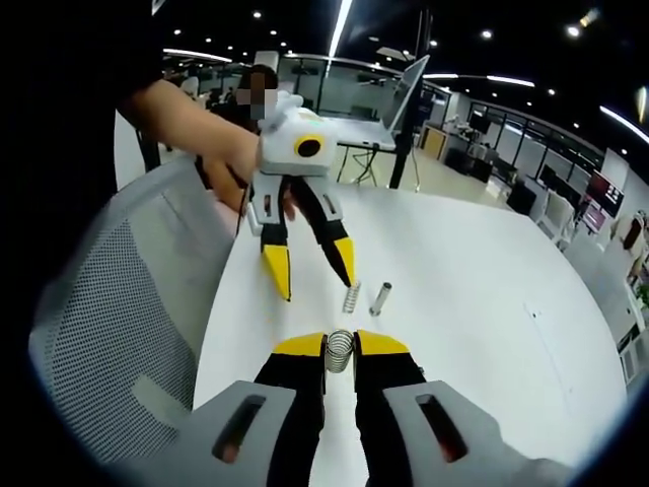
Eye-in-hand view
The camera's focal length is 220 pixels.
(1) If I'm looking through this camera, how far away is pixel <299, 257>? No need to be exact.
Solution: 0.35 m
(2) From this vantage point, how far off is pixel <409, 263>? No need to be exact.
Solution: 0.37 m
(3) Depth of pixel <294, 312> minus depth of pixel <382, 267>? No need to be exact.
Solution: -0.09 m
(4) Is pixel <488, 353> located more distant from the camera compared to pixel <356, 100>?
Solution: no
